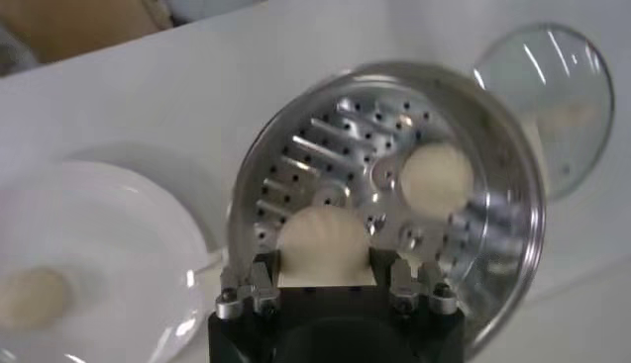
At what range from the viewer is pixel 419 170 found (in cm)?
33.0

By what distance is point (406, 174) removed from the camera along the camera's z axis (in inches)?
13.38

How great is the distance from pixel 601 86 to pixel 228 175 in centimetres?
63.0

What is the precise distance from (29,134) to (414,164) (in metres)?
0.483

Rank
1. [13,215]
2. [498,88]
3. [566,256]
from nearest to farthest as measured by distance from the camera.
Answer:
[13,215] → [498,88] → [566,256]

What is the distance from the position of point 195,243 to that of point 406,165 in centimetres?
30.6

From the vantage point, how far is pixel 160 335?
47.7 centimetres

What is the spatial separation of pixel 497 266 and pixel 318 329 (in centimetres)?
29.2

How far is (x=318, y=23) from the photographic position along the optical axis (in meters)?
0.461

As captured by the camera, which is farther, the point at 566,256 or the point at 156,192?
the point at 566,256

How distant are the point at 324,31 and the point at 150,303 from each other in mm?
466

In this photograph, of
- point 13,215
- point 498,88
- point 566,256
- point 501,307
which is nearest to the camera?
point 501,307

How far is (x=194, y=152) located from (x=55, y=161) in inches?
7.00

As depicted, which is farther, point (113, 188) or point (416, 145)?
point (113, 188)

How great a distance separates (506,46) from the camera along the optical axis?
0.504 m

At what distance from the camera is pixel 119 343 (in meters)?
0.472

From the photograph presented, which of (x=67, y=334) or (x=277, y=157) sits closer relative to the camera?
(x=277, y=157)

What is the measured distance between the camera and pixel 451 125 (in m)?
0.352

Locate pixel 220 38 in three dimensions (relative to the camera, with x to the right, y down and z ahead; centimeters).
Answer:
(-12.9, -19.4, 44.5)

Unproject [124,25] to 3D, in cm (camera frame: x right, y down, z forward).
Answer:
(-57.0, -46.6, 97.8)

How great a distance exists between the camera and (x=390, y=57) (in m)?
0.484

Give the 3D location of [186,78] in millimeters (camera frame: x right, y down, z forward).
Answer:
(-175, -140, 446)

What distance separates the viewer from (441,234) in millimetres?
368
